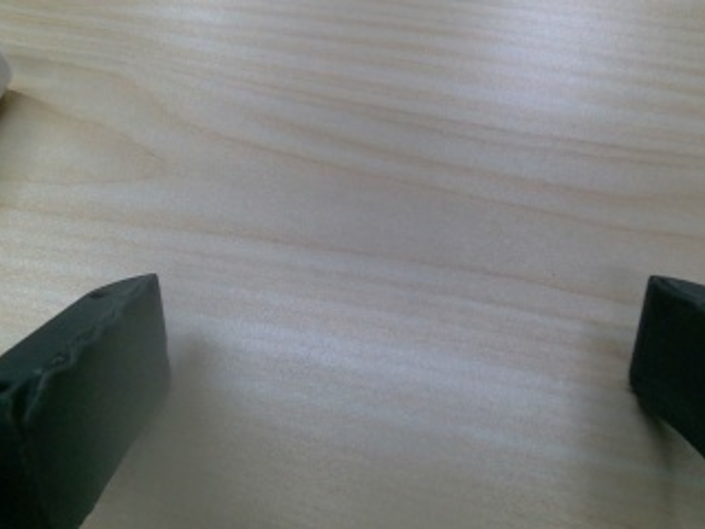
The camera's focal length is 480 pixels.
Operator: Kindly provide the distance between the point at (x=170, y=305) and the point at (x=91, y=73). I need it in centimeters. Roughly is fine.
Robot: ~8cm
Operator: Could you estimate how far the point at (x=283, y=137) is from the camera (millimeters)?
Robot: ~126mm
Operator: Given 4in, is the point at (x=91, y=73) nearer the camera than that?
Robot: no
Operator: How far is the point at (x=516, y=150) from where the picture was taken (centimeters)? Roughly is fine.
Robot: ~12cm
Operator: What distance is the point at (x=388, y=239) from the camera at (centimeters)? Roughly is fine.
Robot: ~11cm
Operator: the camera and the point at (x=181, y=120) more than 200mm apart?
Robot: no
